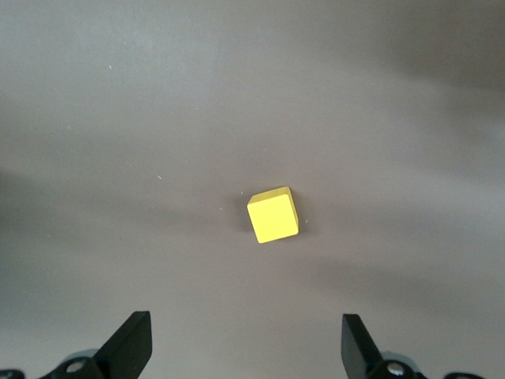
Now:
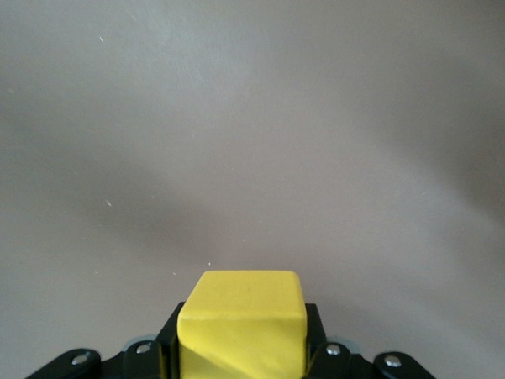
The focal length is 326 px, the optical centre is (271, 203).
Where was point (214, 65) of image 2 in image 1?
[191, 52]
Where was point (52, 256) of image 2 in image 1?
[138, 227]
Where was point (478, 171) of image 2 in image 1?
[409, 51]
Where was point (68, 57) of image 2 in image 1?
[94, 88]
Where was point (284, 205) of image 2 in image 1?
[277, 132]
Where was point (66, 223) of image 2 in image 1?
[138, 201]
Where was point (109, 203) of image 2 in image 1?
[160, 177]
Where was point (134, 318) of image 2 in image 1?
[206, 249]
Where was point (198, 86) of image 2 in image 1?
[186, 72]
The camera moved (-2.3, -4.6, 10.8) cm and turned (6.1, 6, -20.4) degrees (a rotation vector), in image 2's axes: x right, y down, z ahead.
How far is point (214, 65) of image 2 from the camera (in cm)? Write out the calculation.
In image 1: (191, 52)
Lens distortion: small
Corrected for the turn = (191, 52) rotated by (-6.1, -6, 20.4) degrees = (210, 65)
Shift in x = 210 - 214 = -4 px, too small to triangulate
Estimated depth ≈ 28.2 cm
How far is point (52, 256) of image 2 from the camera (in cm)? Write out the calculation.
In image 1: (138, 227)
Lens distortion: small
Corrected for the turn = (138, 227) rotated by (-6.1, -6, 20.4) degrees = (90, 206)
Shift in y = 206 - 256 = -50 px
Pixels from centre = 206 - 203 = 3 px
Depth = (focal length · move down - pixels from centre · move ahead) / shift = (326 · (-4.6) - 3 · 10.8) / (-50) = (-1499.6 - 32.4) / (-50) = -1532 / (-50) = 30.6 cm
